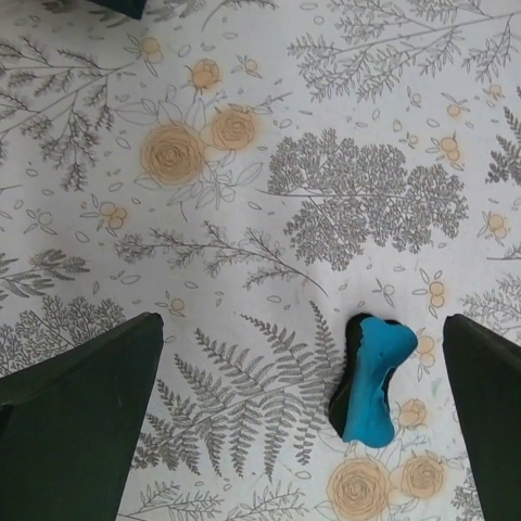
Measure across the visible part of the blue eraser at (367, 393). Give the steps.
True size ≈ 7.1 cm
Edge pixels: (355, 441), (386, 320)
Size in the image = sqrt((386 - 355)^2 + (441 - 320)^2) = 125 px
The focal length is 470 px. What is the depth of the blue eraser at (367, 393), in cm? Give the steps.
Distance from the camera = focal length * true size / size in the image = 470 * 7.1 / 125 = 26.7 cm
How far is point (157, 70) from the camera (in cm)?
29.0
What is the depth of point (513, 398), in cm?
9.9
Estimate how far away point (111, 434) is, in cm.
11.1
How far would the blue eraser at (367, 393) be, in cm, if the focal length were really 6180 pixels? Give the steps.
Distance from the camera = focal length * true size / size in the image = 6180 * 7.1 / 125 = 351.0 cm
